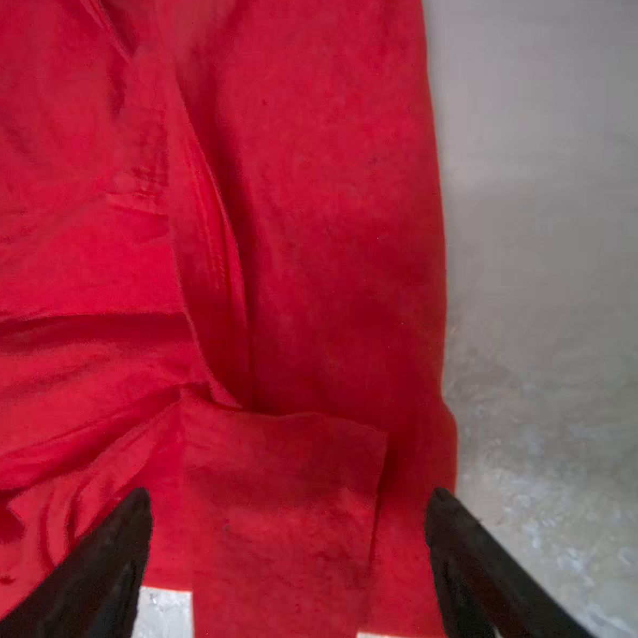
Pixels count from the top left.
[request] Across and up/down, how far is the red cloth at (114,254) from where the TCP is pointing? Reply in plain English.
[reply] Just 8.3 cm left and 3.3 cm up.
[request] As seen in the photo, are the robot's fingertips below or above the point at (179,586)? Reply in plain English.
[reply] The robot's fingertips appear above the point at (179,586) in the photo.
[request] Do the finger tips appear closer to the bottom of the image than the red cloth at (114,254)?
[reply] Yes.
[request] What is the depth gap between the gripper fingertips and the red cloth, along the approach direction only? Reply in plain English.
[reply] About 10.8 cm, forward only.
